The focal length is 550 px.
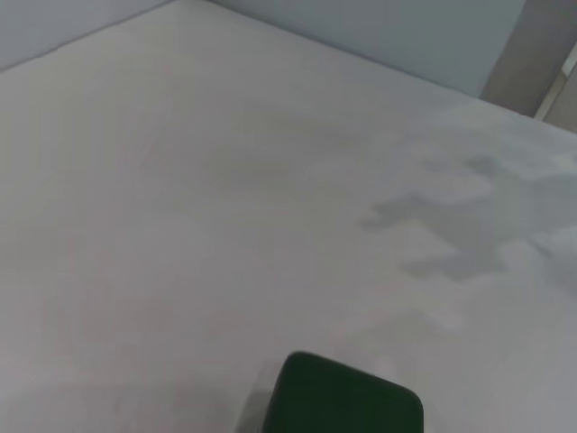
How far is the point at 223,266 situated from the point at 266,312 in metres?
0.041

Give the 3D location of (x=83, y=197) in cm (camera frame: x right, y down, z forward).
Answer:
(-12.4, -1.4, 34.4)

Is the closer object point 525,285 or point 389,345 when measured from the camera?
point 389,345

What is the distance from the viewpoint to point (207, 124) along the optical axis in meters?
0.454

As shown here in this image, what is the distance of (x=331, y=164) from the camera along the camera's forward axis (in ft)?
1.490

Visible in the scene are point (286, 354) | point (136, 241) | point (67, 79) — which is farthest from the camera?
point (67, 79)

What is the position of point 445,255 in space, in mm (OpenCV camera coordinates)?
(116, 26, 394)

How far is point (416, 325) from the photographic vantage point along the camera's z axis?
0.328 metres

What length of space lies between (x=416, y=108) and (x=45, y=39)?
37.2 cm

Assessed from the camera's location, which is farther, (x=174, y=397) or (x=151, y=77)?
(x=151, y=77)

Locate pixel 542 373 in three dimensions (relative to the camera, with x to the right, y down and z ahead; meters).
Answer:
(0.151, 0.090, 0.323)

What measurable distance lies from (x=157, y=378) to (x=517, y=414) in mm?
189

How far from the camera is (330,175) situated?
0.440 metres

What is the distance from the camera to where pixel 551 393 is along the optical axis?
312mm

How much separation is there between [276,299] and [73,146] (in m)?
0.183

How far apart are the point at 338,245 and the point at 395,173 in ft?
0.429

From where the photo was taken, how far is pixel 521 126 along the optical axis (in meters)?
0.640

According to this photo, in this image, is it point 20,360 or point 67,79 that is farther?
point 67,79

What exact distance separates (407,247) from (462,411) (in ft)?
0.426

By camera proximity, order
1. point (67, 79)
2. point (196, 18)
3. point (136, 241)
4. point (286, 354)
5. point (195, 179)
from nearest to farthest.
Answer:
1. point (286, 354)
2. point (136, 241)
3. point (195, 179)
4. point (67, 79)
5. point (196, 18)

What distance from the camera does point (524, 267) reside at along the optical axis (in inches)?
16.05

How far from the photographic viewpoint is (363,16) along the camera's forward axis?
66.1 cm

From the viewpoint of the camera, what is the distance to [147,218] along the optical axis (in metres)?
0.343
